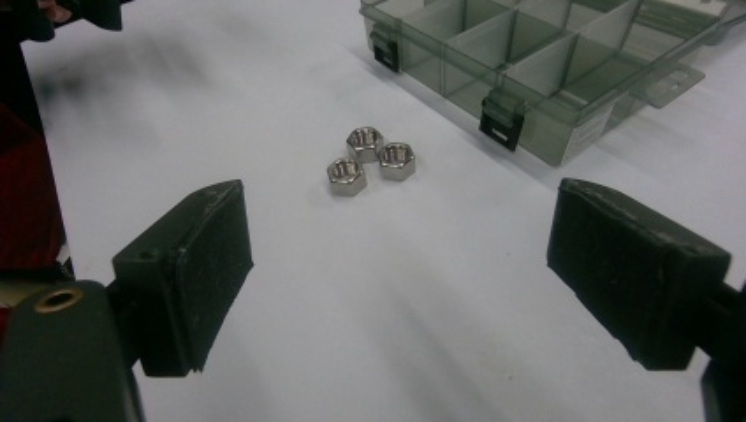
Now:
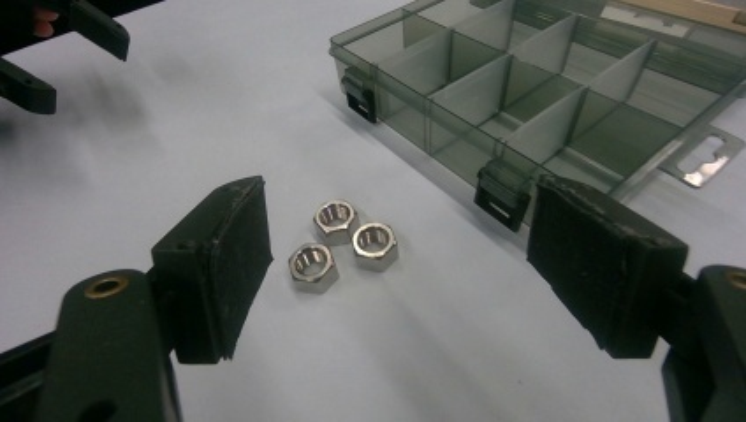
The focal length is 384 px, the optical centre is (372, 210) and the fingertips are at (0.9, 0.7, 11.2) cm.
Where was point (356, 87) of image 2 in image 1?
[382, 39]
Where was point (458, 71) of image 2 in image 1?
[470, 25]
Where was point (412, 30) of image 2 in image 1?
out of view
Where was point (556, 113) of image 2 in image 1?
[551, 54]
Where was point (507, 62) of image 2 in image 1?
[512, 16]
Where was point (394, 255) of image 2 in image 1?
[412, 168]
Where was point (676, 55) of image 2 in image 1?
[657, 12]
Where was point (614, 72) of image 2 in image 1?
[603, 23]
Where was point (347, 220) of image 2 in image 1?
[374, 142]
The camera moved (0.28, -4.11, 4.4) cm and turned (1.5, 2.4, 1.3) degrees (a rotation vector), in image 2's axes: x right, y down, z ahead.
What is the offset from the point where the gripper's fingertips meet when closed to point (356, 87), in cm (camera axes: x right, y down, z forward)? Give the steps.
Match in image 1: (382, 39)
Lens distortion: small
Corrected for the turn = (382, 39) rotated by (-1.5, -2.4, -1.3) degrees = (362, 51)
Shift in y = 51 - 87 = -36 px
Pixels from centre = 51 - 210 = -159 px
Depth = (focal length × move down - pixels from centre × move ahead) / shift = (384 × (-4.11) - (-159) × 4.4) / (-36) = (-1578.24 - (-699.6)) / (-36) = -878.64 / (-36) = 24.4 cm
Right of the camera = (x - centre x) × depth / focal length = (356 - 372) × 24.4 / 384 = -1.0 cm
Down from the camera = (y - centre y) × depth / focal length = (87 - 210) × 24.4 / 384 = -7.8 cm
Offset = (right, down, depth) - fingertips = (-1.0, -7.8, 24.4) - (0.9, 0.7, 11.2) = (-1.9, -8.5, 13.2) cm
Between the fingers? no
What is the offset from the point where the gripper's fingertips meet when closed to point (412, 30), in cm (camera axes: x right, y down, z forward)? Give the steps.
Match in image 1: out of view, so can't triangulate
Depth by eye ≈ 27.6 cm
Right of the camera = (x - centre x) × depth / focal length = (412 - 372) × 27.6 / 384 = 2.9 cm
Down from the camera = (y - centre y) × depth / focal length = (30 - 210) × 27.6 / 384 = -12.9 cm
Offset = (right, down, depth) - fingertips = (2.9, -12.9, 27.6) - (0.9, 0.7, 11.2) = (2.0, -13.6, 16.4) cm
Between the fingers? no
